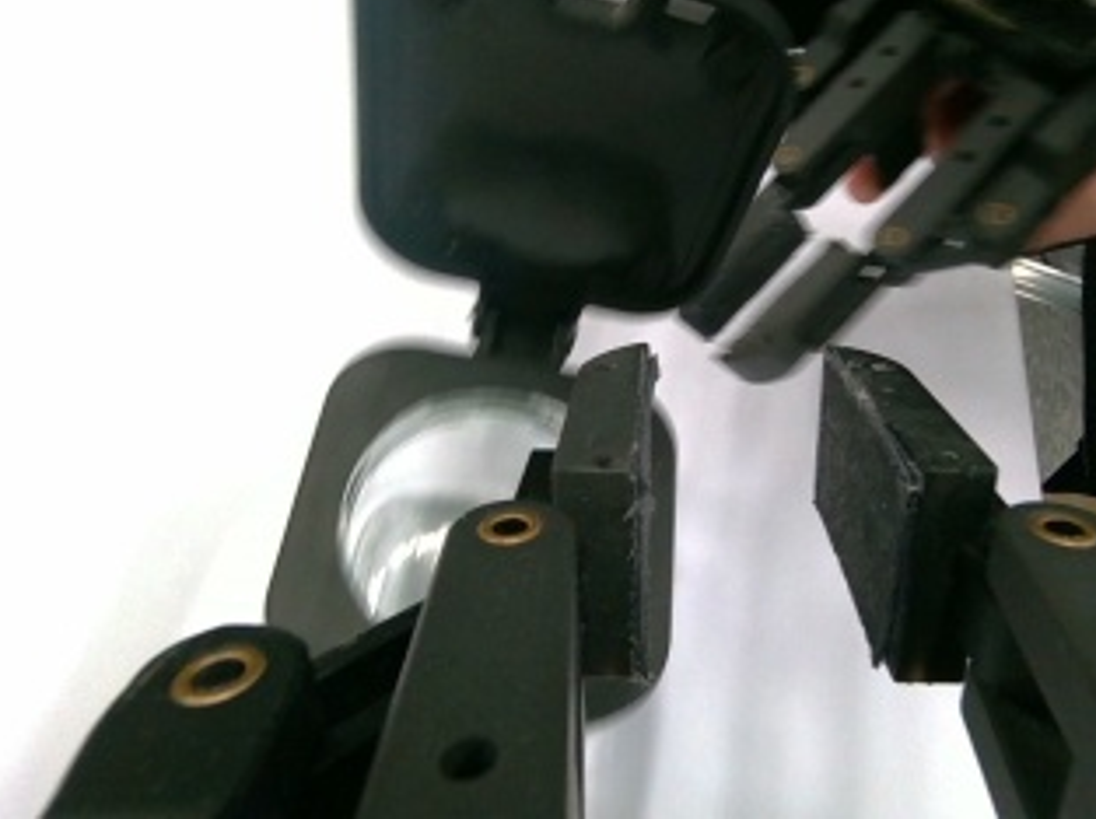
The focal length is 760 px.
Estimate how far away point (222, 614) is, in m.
0.200
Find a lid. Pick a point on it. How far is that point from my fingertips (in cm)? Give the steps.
Where the fingertips would meet: pixel (729, 412), depth ≈ 11.2 cm
Lid: pixel (572, 113), depth ≈ 12.8 cm
Ahead = object depth - fingertip depth = 12.8 - 11.2 = 1.6 cm
Right of the fingertips ≈ -2.5 cm
Down from the fingertips ≈ -5.0 cm
Distance = sqrt(ahead^2 + right^2 + down^2) = sqrt(1.6^2 + (-2.5)^2 + (-5.0)^2) = 5.8 cm
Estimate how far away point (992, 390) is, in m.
0.315
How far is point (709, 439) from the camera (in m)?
0.267
